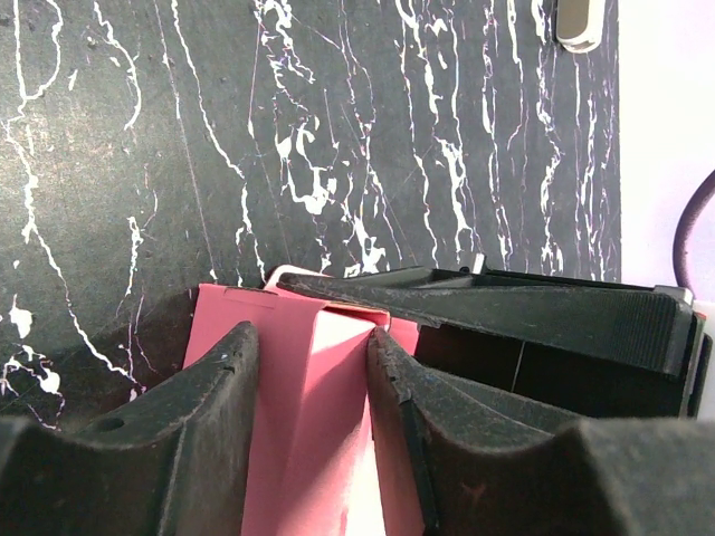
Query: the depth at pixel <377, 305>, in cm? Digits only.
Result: 16.2
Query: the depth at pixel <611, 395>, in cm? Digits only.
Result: 15.9
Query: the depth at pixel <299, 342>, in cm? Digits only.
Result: 13.0
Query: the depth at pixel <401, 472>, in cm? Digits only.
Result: 8.3
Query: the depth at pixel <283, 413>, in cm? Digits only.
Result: 13.0
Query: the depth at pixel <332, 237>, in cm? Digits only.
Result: 24.1
